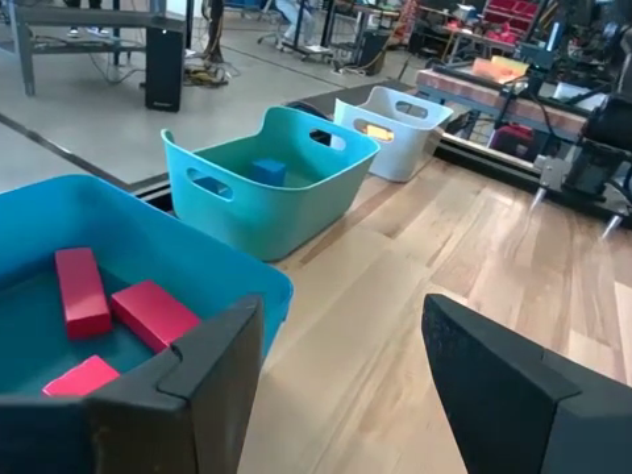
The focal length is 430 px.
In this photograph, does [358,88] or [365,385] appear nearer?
[365,385]

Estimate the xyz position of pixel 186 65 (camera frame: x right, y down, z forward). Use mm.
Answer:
(-1188, -1573, 3892)

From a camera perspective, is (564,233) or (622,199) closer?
(564,233)

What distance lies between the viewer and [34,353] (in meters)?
0.24

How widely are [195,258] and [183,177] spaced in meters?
0.10

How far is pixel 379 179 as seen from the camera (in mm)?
580

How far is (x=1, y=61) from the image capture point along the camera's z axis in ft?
10.81

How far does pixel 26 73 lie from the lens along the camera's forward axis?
2866 millimetres

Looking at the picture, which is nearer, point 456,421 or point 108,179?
point 456,421

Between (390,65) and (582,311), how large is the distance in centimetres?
551.3

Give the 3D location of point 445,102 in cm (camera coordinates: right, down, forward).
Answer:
(50.8, -53.0, 167.8)

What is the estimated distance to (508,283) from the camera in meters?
0.42

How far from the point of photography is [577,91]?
166.9cm

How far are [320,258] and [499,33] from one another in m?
4.62

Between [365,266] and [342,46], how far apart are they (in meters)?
5.51

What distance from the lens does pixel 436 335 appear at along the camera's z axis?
0.10 metres

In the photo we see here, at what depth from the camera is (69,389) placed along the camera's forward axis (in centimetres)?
19.0

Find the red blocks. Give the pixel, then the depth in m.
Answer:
(158, 316), 0.263 m
